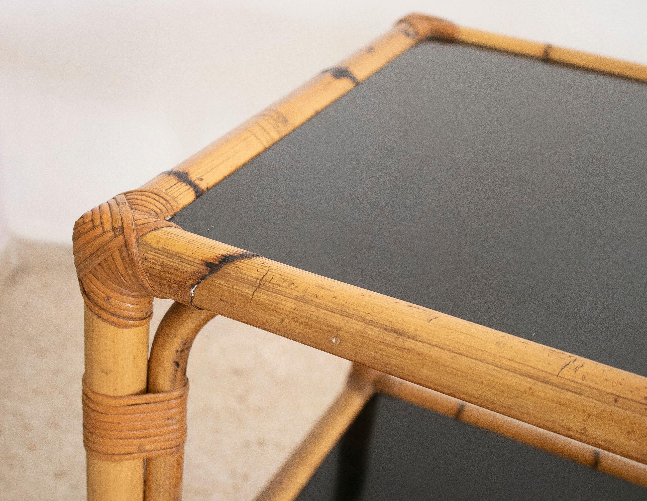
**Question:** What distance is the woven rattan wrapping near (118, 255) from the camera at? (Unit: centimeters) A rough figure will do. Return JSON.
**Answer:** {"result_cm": 54}

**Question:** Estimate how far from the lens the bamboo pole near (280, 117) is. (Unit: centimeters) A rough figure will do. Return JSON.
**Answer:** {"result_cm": 70}

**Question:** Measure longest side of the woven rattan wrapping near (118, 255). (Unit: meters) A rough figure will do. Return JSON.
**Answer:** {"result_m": 0.07}

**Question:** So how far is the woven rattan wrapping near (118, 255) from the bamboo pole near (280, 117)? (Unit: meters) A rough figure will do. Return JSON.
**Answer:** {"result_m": 0.20}

